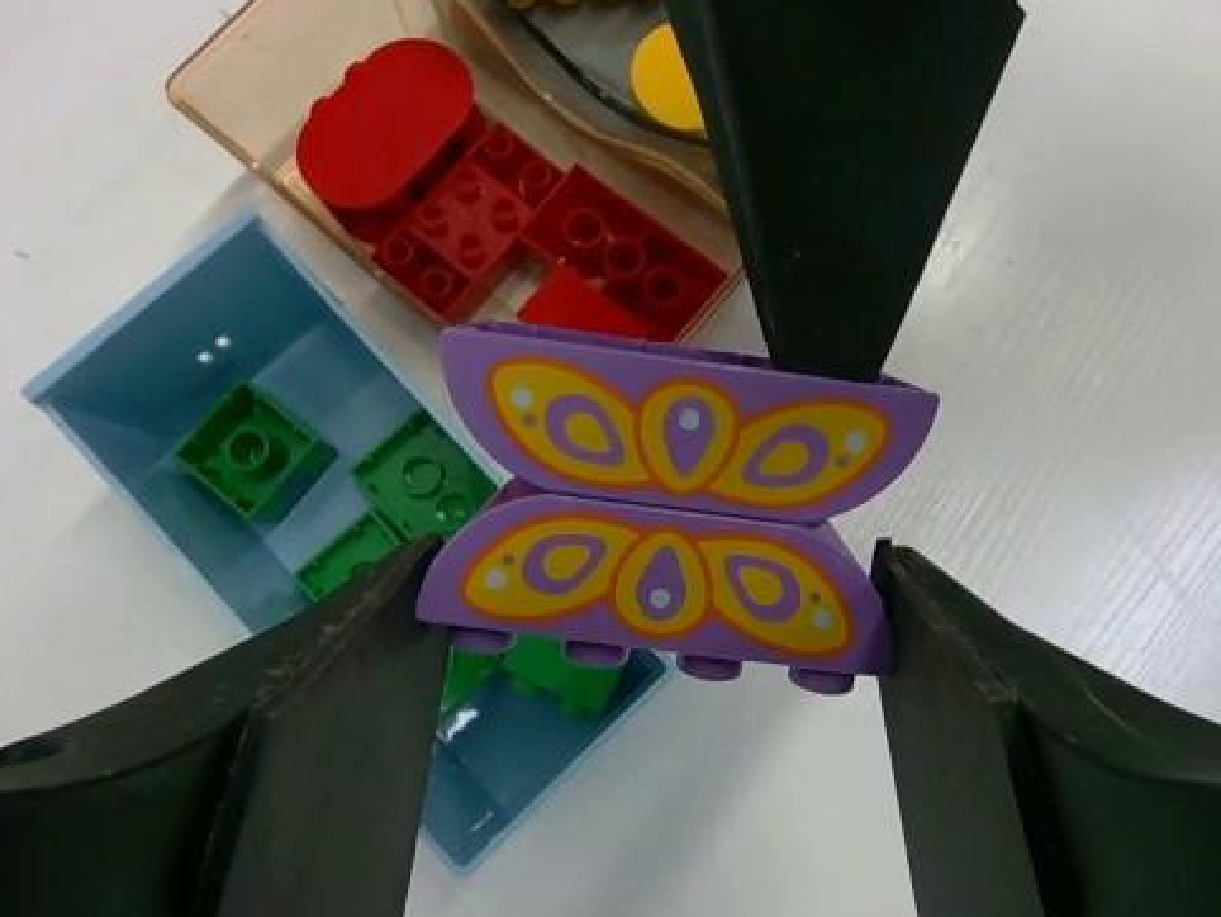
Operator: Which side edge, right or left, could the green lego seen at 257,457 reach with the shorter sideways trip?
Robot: left
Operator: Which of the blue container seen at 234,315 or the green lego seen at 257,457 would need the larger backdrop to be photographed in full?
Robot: the blue container
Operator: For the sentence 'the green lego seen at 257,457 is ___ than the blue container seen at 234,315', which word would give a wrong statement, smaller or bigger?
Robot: bigger
